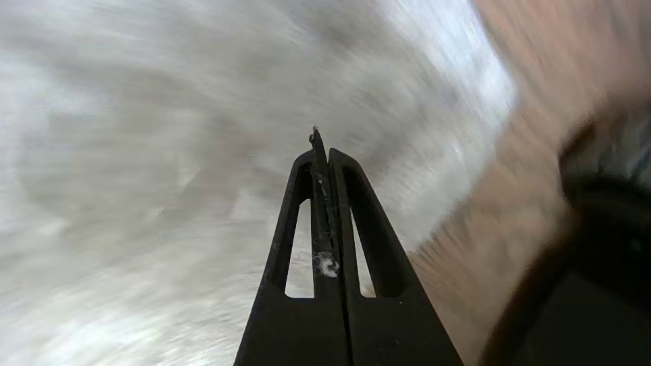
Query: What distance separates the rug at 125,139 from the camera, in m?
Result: 0.200 meters or so.
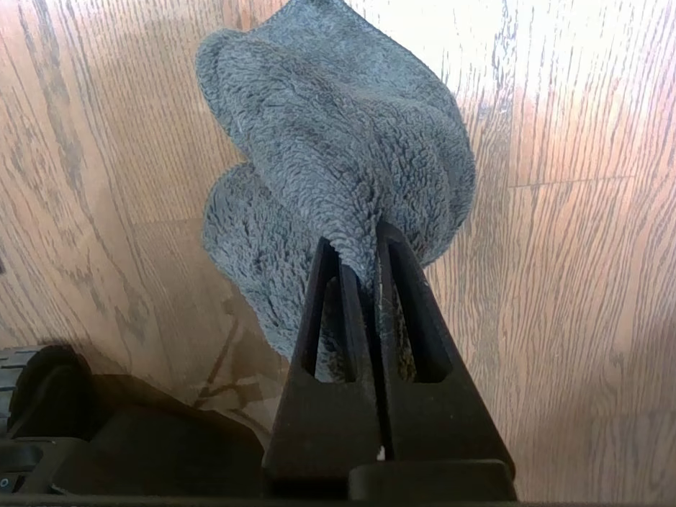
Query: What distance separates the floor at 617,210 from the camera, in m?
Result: 0.480 meters or so.
